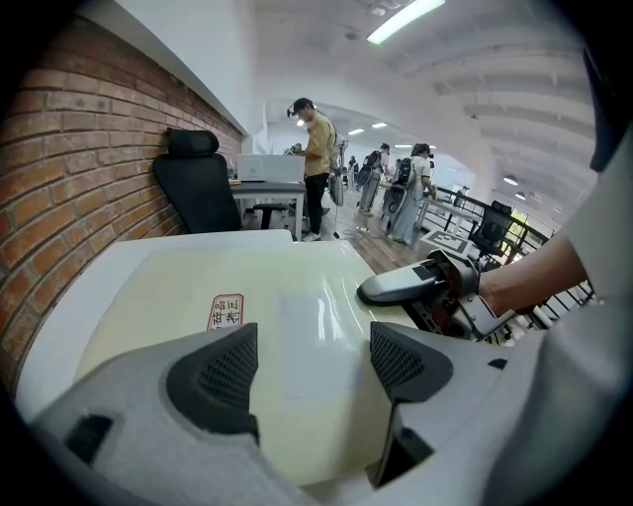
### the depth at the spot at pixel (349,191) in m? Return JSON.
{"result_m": 4.00}

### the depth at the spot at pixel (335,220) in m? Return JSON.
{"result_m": 2.50}

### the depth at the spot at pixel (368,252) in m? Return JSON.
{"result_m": 1.83}

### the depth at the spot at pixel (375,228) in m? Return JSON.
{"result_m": 2.55}

